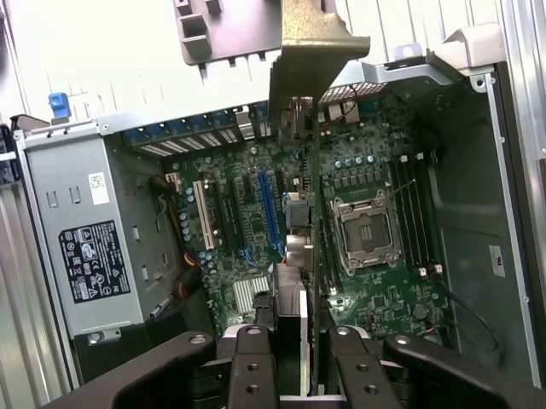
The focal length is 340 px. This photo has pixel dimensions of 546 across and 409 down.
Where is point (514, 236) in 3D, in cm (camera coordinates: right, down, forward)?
(20.6, 2.4, 28.3)

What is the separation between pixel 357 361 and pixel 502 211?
279 millimetres

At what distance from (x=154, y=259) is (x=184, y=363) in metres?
0.270

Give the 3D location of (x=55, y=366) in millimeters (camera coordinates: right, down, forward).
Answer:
(-294, 214, 449)

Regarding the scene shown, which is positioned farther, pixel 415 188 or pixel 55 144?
pixel 415 188

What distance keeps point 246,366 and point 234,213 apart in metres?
0.345

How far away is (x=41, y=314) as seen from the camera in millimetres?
450

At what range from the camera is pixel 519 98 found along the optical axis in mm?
442

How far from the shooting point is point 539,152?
44.7 cm

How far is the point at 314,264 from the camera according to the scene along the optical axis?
0.126 metres

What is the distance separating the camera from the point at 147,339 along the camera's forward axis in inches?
11.31

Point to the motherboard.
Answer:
(374, 282)

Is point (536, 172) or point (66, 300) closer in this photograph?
point (66, 300)

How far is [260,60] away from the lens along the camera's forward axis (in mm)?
439

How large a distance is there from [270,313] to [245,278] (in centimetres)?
30.6

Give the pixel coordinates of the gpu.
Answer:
[312, 213]

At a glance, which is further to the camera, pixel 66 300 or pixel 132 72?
pixel 132 72

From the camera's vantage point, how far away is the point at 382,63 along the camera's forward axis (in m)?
0.290

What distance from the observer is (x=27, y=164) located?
27.8 centimetres
